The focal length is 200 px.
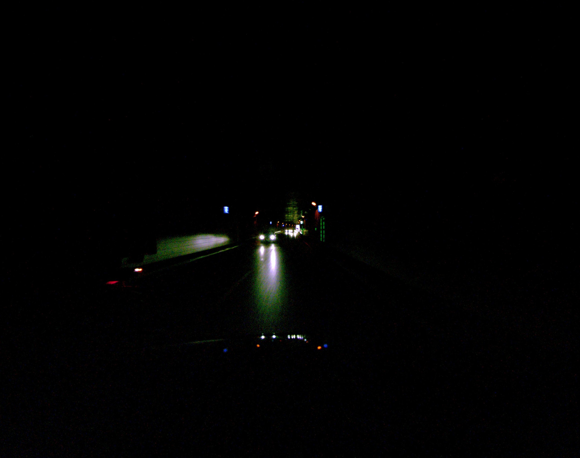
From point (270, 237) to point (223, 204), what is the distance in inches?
307

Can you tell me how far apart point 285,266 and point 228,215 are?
40.3ft

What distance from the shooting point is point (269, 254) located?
44.7ft

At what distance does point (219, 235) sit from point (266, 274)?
10.8 metres

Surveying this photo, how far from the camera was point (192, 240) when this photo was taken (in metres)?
12.4

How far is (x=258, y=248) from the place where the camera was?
59.0ft

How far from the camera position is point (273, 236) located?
24401 mm

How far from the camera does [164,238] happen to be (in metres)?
9.73

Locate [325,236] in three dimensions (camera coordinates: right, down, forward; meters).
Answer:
(2.95, 0.42, 17.41)

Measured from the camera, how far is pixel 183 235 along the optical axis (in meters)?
11.4

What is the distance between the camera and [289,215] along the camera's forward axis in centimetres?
4547

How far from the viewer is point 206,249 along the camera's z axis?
14448 mm

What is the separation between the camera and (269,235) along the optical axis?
24404 millimetres

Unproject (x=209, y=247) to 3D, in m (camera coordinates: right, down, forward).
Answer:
(-6.01, 1.23, 15.05)

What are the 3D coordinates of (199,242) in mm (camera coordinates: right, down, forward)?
(-6036, 720, 13366)
